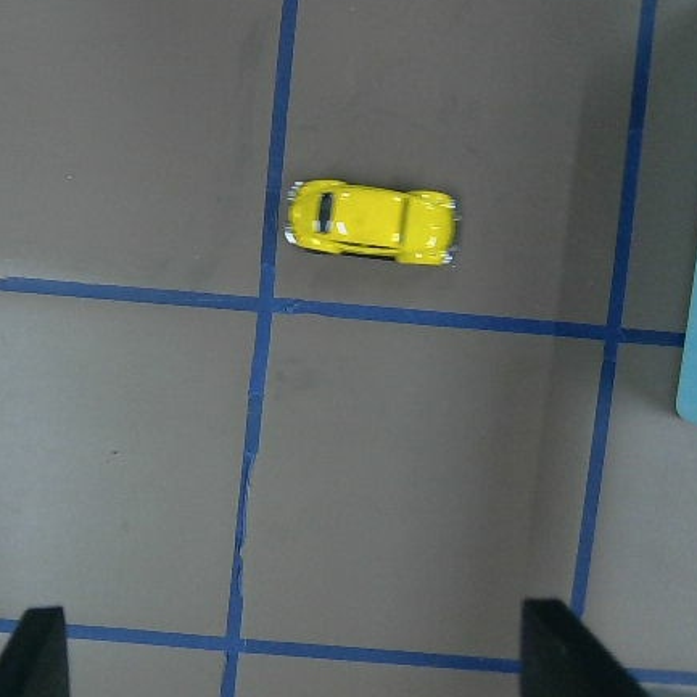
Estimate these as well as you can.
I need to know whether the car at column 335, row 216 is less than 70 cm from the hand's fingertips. yes
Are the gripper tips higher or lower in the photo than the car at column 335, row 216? lower
